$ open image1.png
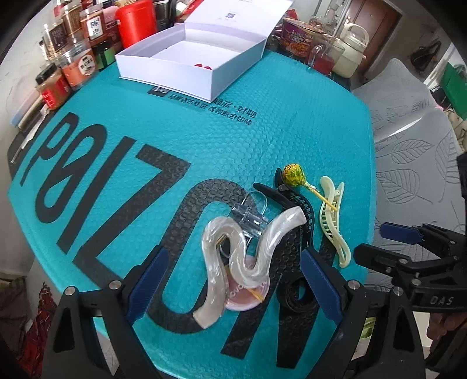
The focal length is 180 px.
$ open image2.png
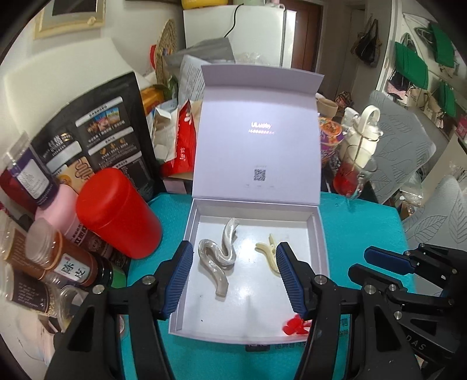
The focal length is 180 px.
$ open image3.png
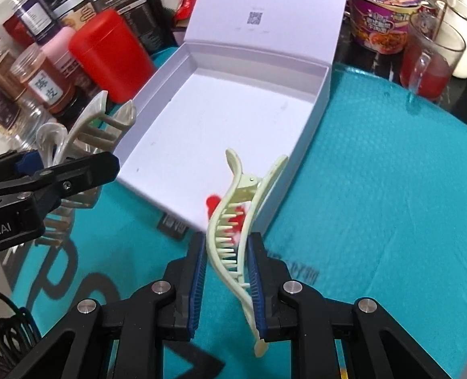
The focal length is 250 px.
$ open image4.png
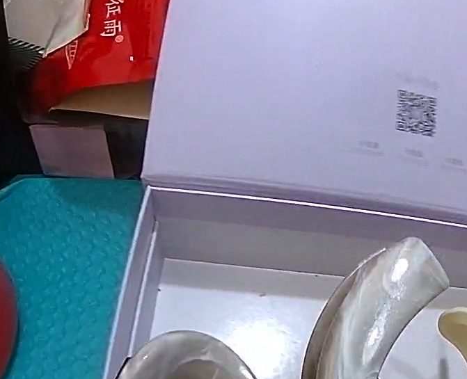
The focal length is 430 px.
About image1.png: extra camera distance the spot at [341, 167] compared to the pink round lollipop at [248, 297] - 3.2 in.
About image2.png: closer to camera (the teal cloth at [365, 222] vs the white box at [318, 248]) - The white box.
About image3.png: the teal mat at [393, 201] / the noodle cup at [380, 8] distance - 10.8 in.
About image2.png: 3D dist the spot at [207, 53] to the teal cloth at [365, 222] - 22.1 in.
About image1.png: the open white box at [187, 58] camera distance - 11.3 in.
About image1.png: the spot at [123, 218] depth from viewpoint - 6.6 in.
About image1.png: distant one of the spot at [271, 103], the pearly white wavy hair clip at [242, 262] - The spot at [271, 103].
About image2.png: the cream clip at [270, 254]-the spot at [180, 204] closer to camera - The cream clip at [270, 254].
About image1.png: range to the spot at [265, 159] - 8.6 in.
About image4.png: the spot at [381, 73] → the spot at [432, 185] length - 2.1 in.
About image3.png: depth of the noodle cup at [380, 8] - 9.4 in.
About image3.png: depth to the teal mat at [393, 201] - 8.9 in.
